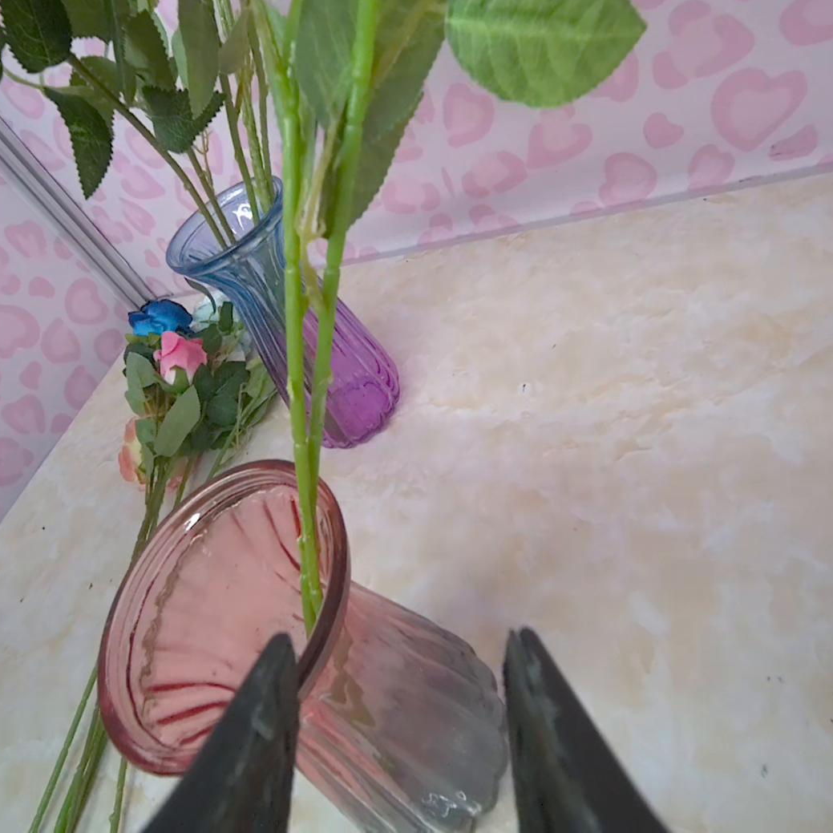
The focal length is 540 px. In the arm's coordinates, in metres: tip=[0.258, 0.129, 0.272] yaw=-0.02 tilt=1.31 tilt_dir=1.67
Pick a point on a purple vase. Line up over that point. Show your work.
Purple vase: pixel (244, 269)
Spot straight below the gripper: below the picture
Gap right in the picture: about -0.142 m
Gap up in the picture: about 0.280 m
Picture right, in the arm's axes = (cos(yaw), sin(yaw)) = (cos(-0.02), sin(-0.02)) = (1.000, -0.020)
Picture up, in the arm's axes = (-sin(yaw), cos(yaw)) = (0.020, 1.000)
Move = gap right * picture right + gap up * picture up = -0.142 * (1.000, -0.020) + 0.280 * (0.020, 1.000) = (-0.136, 0.283) m
Target = tip + move = (0.258, 0.129) + (-0.136, 0.283) = (0.122, 0.412) m
Length of the move = sqrt((-0.136)^2 + 0.283^2) = 0.314 m
Already lined up (within 0.02 m)? 0.314 >= 0.02, so no
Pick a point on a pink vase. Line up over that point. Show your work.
Pink vase: pixel (404, 754)
Spot straight below the gripper: below the picture
Gap right in the picture: about -0.070 m
Gap up in the picture: about 0.025 m
Picture right, in the arm's axes = (cos(yaw), sin(yaw)) = (cos(-0.02), sin(-0.02)) = (1.000, -0.020)
Picture up, in the arm's axes = (-sin(yaw), cos(yaw)) = (0.020, 1.000)
Move = gap right * picture right + gap up * picture up = -0.070 * (1.000, -0.020) + 0.025 * (0.020, 1.000) = (-0.070, 0.026) m
Target = tip + move = (0.258, 0.129) + (-0.070, 0.026) = (0.188, 0.155) m
Length of the move = sqrt((-0.070)^2 + 0.026^2) = 0.075 m
Already lined up (within 0.02 m)? 0.075 >= 0.02, so no
